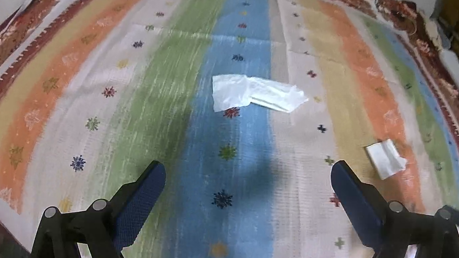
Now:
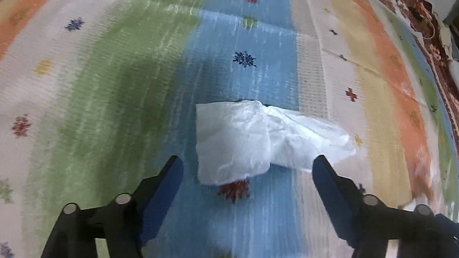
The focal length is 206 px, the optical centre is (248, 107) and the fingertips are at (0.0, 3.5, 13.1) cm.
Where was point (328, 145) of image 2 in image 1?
[288, 96]
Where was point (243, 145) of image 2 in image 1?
[235, 90]
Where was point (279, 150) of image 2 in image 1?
[255, 94]
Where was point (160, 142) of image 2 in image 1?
[194, 96]
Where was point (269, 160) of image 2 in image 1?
[249, 98]
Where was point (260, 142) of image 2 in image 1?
[244, 89]
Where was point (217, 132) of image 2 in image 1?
[222, 86]
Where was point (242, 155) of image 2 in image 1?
[234, 94]
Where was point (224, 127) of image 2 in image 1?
[225, 84]
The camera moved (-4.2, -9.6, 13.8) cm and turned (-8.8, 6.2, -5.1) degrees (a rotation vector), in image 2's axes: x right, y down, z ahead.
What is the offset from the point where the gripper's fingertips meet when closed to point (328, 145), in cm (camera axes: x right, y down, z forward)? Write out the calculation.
In image 1: (288, 96)
Lens distortion: small
With the camera's turn undone = (288, 96) rotated by (8.8, -6.2, 5.1) degrees = (268, 67)
Disparity in y = 67 - 145 = -78 px
Pixels from centre = 67 - 107 = -40 px
Depth = (focal length * move down - pixels from centre * move ahead) / disparity = (206 * (-9.6) - (-40) * 13.8) / (-78) = (-1977.6 - (-552)) / (-78) = -1425.6 / (-78) = 18.3 cm
Right of the camera ~ 7.7 cm
Down from the camera ~ 3.6 cm
From the fingertips = (right, down, depth) - fingertips = (7.7, 3.6, 18.3) - (0.0, 3.5, 13.1) = (7.7, 0.1, 5.2) cm
If I closed now, would that point be between the fingertips? no
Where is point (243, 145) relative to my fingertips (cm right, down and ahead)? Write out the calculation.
In image 1: (235, 90)
Lens distortion: small
With the camera's turn undone = (235, 90) rotated by (8.8, -6.2, 5.1) degrees = (215, 55)
Disparity in y = 55 - 145 = -90 px
Pixels from centre = 55 - 107 = -52 px
Depth = (focal length * move down - pixels from centre * move ahead) / disparity = (206 * (-9.6) - (-52) * 13.8) / (-90) = (-1977.6 - (-717.6)) / (-90) = -1260 / (-90) = 14.0 cm
Right of the camera = (x - centre x) * depth / focal length = (243 - 248) * 14.0 / 206 = -0.3 cm
Down from the camera = (y - centre y) * depth / focal length = (145 - 107) * 14.0 / 206 = 2.6 cm
From the fingertips = (right, down, depth) - fingertips = (-0.3, 2.6, 14.0) - (0.0, 3.5, 13.1) = (-0.3, -0.9, 0.9) cm
If I closed now, would that point be between the fingertips? maybe
